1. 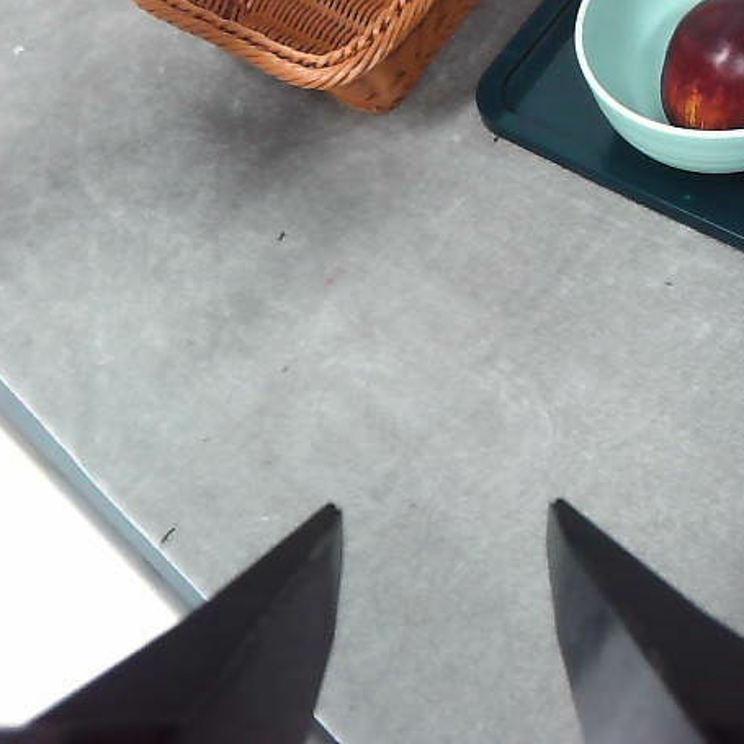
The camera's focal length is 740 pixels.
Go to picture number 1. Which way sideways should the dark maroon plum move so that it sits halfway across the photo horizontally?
left
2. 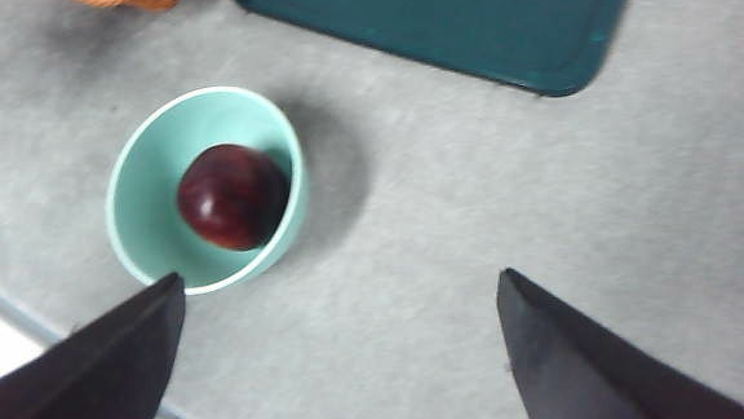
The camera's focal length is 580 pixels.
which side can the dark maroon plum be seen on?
left
